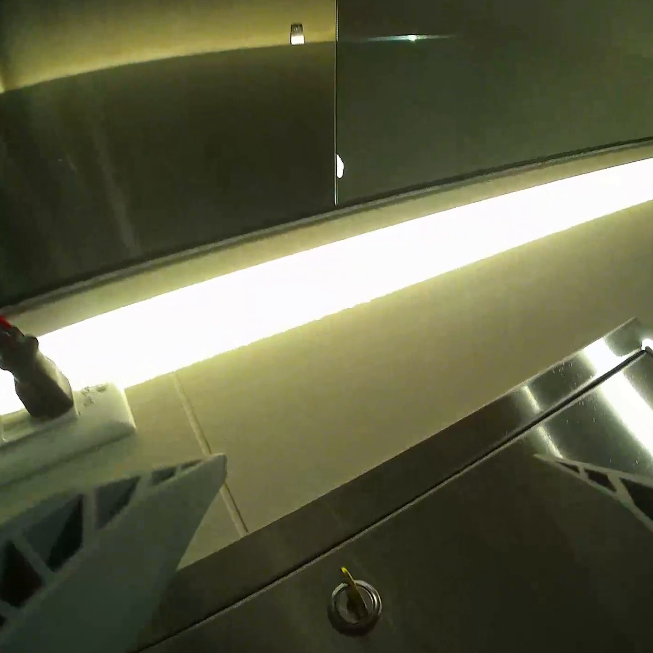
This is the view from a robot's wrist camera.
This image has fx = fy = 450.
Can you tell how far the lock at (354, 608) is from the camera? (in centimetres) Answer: 17.8
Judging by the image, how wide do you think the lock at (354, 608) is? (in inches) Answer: 0.9
